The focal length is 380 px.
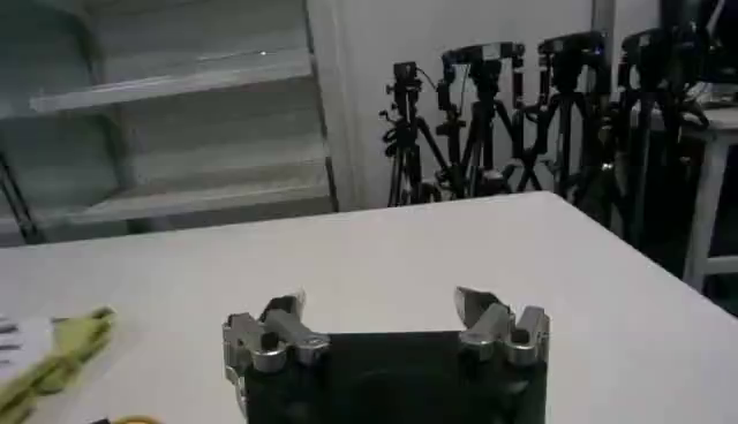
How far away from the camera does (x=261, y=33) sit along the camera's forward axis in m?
1.425

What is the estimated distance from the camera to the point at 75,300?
537mm

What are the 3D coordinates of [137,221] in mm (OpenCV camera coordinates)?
(-982, 10, 1577)

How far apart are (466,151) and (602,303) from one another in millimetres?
979

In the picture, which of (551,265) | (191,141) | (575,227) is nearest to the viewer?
(551,265)

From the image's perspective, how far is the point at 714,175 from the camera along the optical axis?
45.79 inches

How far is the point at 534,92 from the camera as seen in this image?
151.2 centimetres

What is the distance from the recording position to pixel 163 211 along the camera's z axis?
3.955 ft

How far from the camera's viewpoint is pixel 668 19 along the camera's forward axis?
1.478 metres

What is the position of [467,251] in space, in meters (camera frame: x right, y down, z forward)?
(0.129, 0.044, 0.526)

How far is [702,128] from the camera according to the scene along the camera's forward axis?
1062 millimetres

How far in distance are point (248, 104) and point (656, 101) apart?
1407mm

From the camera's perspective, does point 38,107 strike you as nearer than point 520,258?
No

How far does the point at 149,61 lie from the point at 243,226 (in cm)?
112.2

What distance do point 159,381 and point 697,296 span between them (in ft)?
1.713

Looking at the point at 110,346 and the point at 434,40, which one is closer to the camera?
the point at 110,346

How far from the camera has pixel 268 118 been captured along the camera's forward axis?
1485 mm

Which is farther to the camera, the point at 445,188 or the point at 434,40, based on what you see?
the point at 434,40

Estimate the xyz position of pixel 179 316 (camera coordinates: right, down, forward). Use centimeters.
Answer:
(-23.5, 11.7, 46.0)

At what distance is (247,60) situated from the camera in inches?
56.25

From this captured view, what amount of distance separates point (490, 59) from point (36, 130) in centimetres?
146.1

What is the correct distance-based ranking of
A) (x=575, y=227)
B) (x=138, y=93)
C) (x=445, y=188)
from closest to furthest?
(x=575, y=227)
(x=138, y=93)
(x=445, y=188)

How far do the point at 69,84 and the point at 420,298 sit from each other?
1625 millimetres
